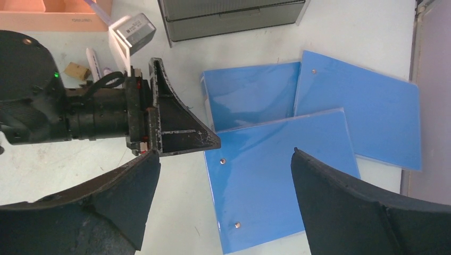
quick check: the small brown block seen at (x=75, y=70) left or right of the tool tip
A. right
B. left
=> B
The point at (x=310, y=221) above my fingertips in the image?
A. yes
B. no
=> B
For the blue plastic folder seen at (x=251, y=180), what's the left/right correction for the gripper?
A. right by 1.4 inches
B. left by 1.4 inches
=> A
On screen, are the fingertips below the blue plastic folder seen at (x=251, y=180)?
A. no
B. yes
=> A
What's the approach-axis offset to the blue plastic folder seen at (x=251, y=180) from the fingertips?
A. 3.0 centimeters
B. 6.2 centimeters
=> B
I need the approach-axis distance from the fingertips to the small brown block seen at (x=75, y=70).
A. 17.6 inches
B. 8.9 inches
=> B
